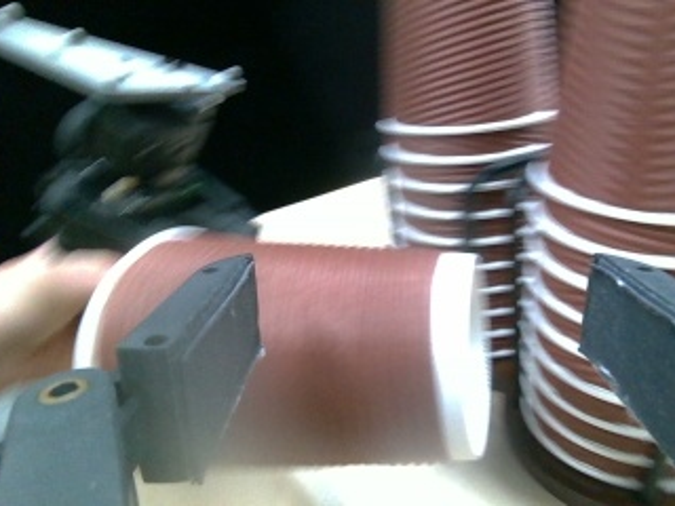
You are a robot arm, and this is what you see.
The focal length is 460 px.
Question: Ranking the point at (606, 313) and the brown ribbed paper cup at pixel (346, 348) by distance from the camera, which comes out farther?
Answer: the brown ribbed paper cup at pixel (346, 348)

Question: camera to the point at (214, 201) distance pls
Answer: 23.8 cm

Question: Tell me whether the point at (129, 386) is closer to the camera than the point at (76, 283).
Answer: yes

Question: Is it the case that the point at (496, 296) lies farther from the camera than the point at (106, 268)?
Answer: yes

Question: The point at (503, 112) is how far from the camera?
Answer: 20.0 cm

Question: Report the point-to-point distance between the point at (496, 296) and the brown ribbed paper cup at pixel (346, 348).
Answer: 12.7 cm

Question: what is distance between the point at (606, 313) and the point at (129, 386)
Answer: 8.6 cm

